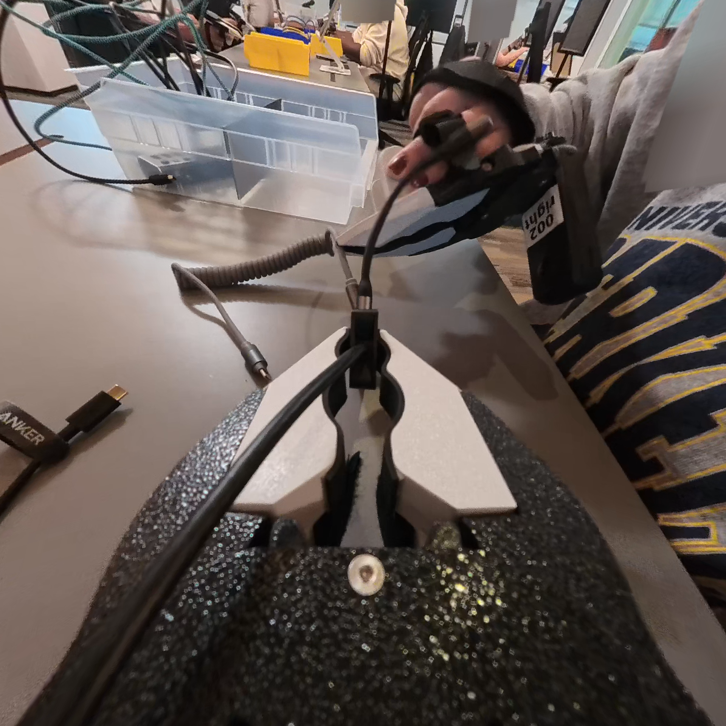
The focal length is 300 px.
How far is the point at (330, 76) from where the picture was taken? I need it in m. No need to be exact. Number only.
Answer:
1.55
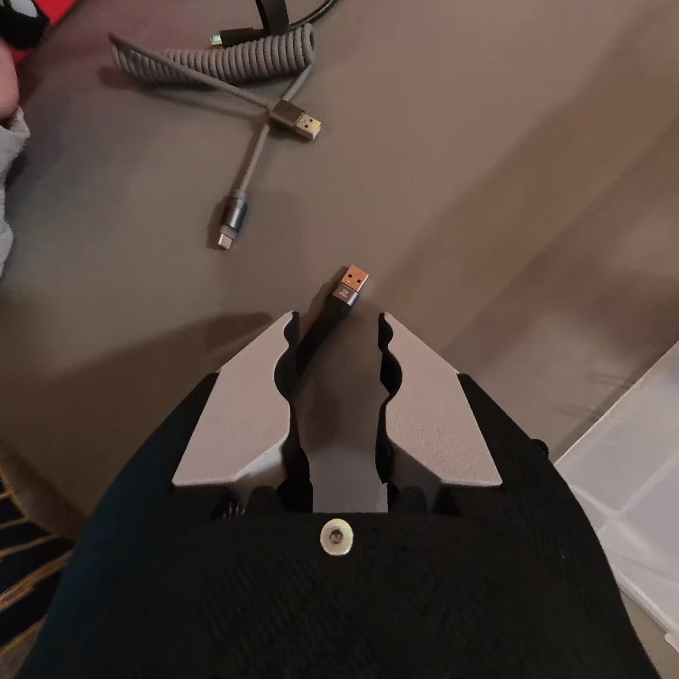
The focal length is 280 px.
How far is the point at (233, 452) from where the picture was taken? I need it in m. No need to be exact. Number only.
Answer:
0.07
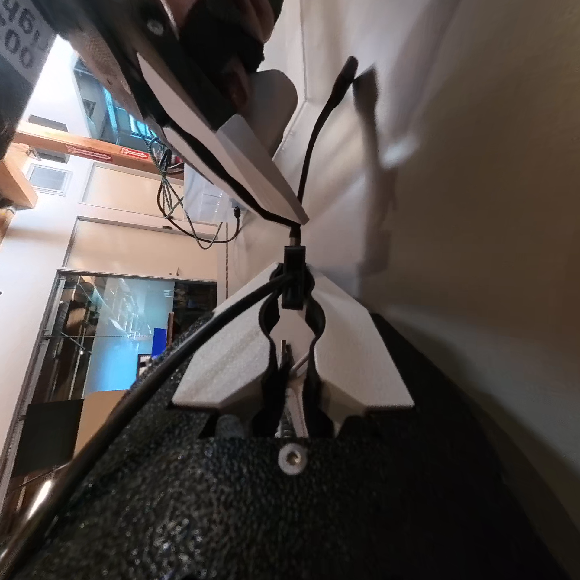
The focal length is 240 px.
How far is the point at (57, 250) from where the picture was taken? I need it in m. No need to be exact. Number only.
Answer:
3.51
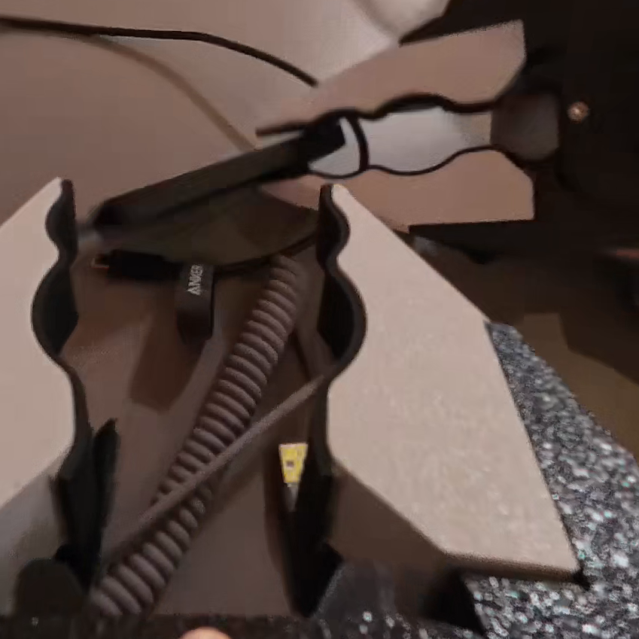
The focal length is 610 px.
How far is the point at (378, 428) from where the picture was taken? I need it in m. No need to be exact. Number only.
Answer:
0.08
